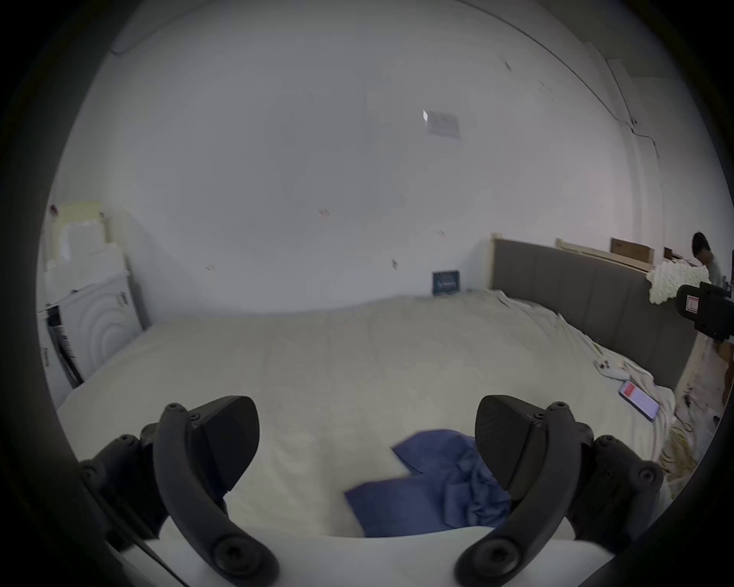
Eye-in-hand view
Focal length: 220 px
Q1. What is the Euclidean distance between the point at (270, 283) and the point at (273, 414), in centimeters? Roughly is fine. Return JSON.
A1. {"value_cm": 76}

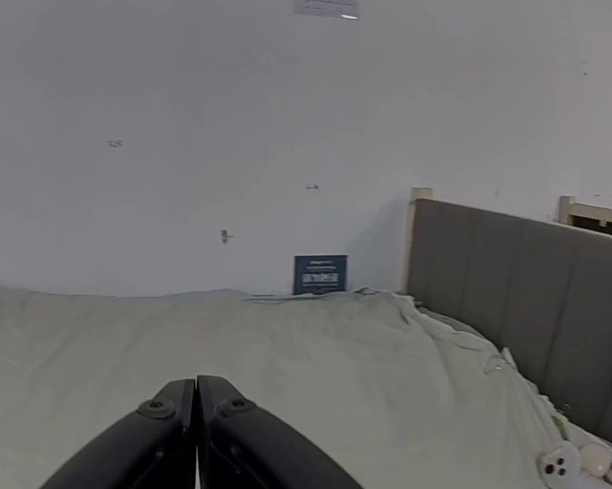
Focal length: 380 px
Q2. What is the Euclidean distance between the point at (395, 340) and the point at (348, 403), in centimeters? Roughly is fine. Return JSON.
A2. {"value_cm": 27}

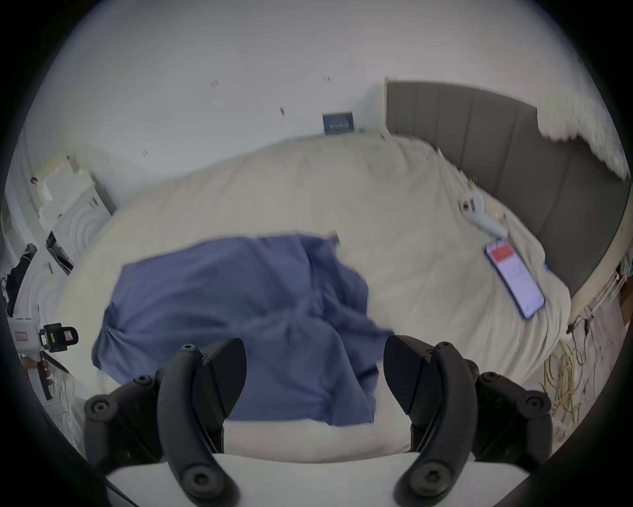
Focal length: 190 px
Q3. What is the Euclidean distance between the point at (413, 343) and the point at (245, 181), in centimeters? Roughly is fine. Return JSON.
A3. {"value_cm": 65}

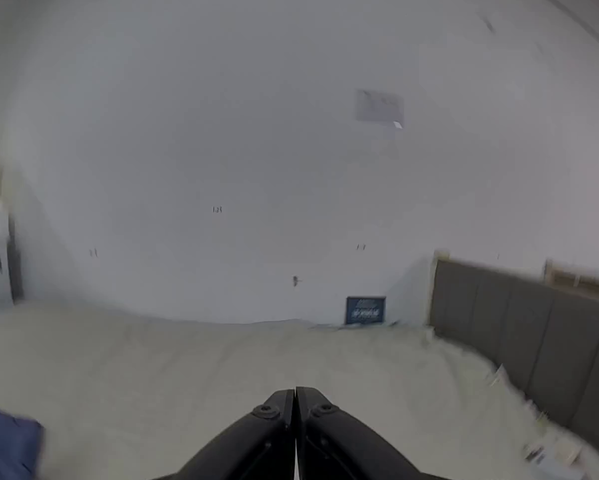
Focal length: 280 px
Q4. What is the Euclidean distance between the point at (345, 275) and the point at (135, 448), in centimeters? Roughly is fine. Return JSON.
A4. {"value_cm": 100}

